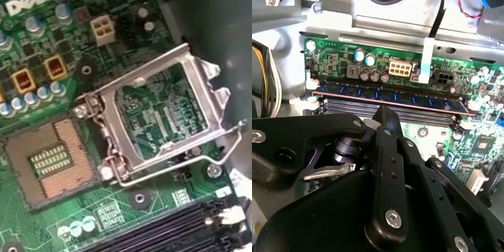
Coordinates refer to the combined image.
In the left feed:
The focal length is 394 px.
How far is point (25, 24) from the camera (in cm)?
21.0
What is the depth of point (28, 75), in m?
0.21
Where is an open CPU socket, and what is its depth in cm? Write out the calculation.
Position in the image: (50, 163)
Edges: (36, 127), (65, 197)
Apparent span = sqrt((65 - 36)^2 + (197 - 127)^2) = 76 px
Actual span: about 4.0 cm
Distance from the camera = focal length * actual span / apparent span = 394 * 4.0 / 76 = 20.7 cm
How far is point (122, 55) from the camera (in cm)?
21.1
